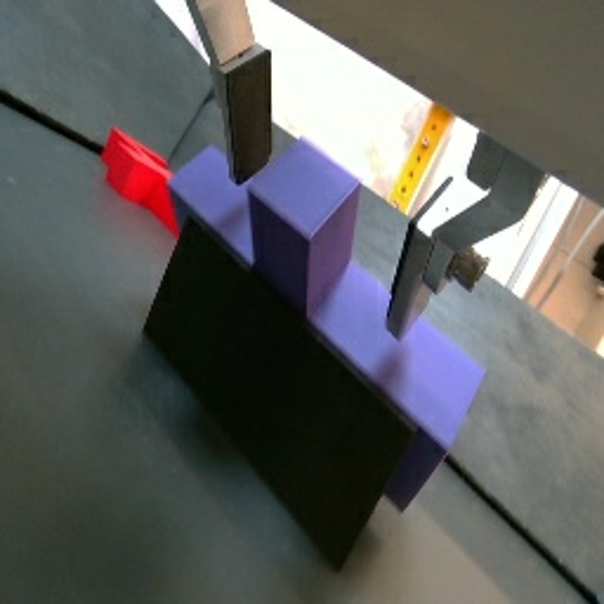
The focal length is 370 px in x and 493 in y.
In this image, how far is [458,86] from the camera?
6.3cm

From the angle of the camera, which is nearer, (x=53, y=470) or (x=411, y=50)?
(x=411, y=50)

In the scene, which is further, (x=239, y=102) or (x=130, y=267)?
(x=130, y=267)

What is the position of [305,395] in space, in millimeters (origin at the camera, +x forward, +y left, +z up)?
(141, -4, -26)

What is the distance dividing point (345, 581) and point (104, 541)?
0.083 meters

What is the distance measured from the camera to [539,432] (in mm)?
341

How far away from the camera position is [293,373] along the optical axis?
0.472ft

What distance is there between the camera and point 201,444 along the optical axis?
13.9 centimetres

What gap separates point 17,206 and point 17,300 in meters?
0.083

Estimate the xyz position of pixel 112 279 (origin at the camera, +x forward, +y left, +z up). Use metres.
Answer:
(0.199, 0.099, 0.010)

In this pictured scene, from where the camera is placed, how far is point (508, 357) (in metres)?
0.380

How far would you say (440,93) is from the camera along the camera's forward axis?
66 mm

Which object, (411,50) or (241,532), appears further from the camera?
(241,532)

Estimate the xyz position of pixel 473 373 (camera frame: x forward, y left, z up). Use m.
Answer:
(0.136, -0.066, -0.019)

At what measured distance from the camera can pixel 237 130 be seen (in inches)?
5.73

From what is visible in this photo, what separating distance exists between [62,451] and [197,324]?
0.236 feet

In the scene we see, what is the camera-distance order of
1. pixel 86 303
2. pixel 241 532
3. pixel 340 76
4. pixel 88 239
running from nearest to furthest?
pixel 241 532 < pixel 86 303 < pixel 88 239 < pixel 340 76

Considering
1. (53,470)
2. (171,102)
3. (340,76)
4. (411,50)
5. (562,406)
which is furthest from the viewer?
(340,76)

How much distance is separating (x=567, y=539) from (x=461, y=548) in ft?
0.514

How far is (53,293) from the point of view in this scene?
0.504 ft

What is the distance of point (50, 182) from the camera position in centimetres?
25.2

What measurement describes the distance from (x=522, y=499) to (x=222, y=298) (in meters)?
0.300

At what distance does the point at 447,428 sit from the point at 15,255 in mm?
182
